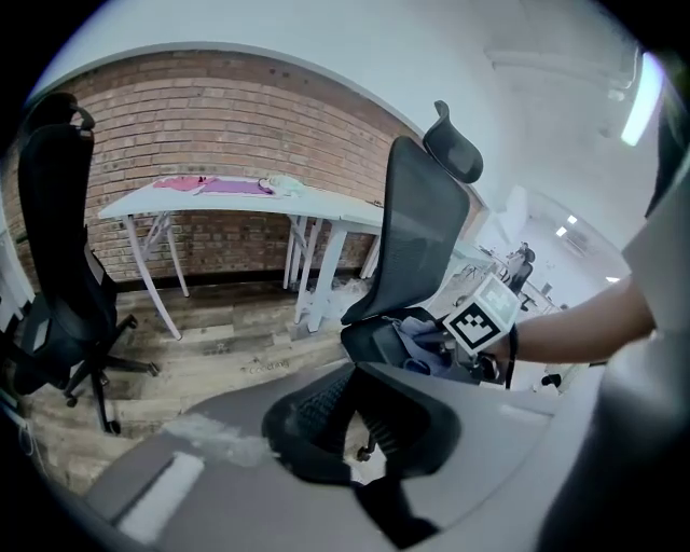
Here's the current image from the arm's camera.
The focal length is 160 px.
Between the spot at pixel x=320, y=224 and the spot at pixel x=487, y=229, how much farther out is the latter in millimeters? 1662 millimetres more distance.
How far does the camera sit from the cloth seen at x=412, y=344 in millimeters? It's 301 millimetres away.
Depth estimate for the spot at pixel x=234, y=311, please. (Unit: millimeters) Approximately 898 millimetres.
